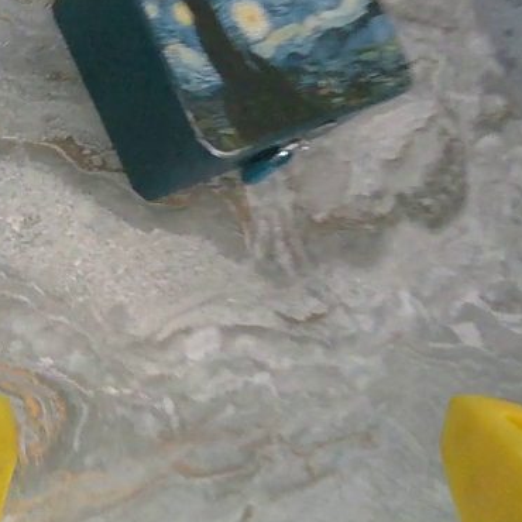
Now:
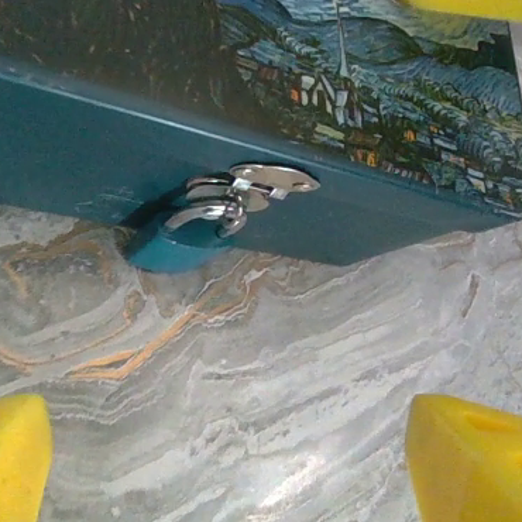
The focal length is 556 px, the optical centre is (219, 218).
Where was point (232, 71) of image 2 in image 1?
moved
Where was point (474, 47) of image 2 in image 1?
moved
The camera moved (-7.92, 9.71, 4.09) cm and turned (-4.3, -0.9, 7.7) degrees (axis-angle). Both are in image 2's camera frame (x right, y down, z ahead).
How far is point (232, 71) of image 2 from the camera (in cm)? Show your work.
Match in image 1: it moved, so can't triangulate
Depth ≈ 11.5 cm
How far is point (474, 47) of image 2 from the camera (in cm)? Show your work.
Match in image 1: it moved, so can't triangulate
Depth ≈ 16.5 cm
